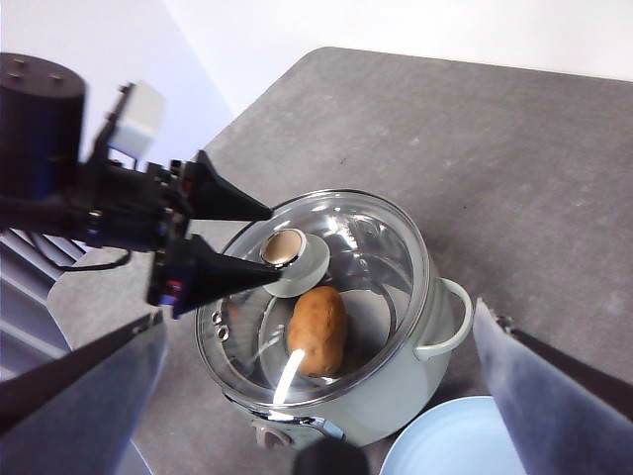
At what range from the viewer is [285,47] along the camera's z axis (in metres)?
1.129

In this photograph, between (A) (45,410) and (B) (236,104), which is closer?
(A) (45,410)

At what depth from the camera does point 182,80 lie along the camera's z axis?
1503 millimetres

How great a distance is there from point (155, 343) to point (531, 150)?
1.983 ft

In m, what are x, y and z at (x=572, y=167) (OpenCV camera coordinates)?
(0.312, -0.086, 0.566)

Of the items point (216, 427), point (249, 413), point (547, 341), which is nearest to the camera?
point (249, 413)

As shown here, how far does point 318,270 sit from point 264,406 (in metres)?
0.120

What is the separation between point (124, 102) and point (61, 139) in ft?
0.152

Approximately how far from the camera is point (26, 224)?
28.1 centimetres

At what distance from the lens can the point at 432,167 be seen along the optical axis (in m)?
0.656

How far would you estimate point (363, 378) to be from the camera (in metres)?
0.355

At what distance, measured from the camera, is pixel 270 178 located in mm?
780

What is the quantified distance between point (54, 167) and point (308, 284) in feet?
0.670

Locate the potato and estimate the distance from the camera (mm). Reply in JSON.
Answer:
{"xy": [316, 332], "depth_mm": 434}

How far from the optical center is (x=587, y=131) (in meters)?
0.593

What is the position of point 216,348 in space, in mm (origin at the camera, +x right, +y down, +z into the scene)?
(-105, 110, 435)

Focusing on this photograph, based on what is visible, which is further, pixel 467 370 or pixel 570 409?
pixel 467 370

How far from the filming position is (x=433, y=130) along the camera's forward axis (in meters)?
0.705
